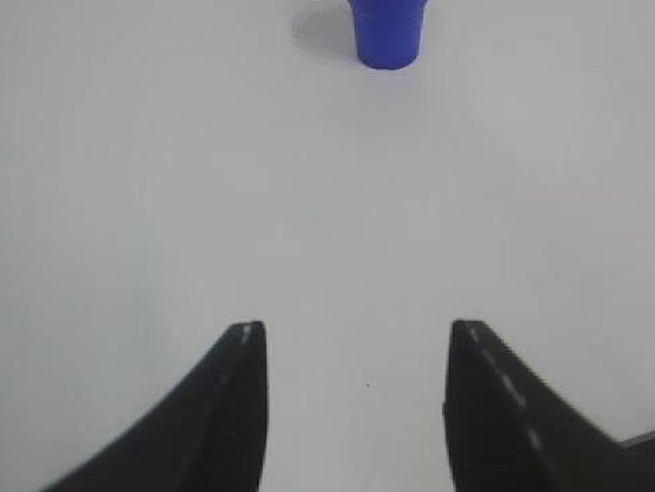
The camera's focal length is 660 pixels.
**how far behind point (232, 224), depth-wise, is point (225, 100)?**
6.8cm

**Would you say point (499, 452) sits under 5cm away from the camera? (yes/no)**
no

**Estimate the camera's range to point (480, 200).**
43.1cm

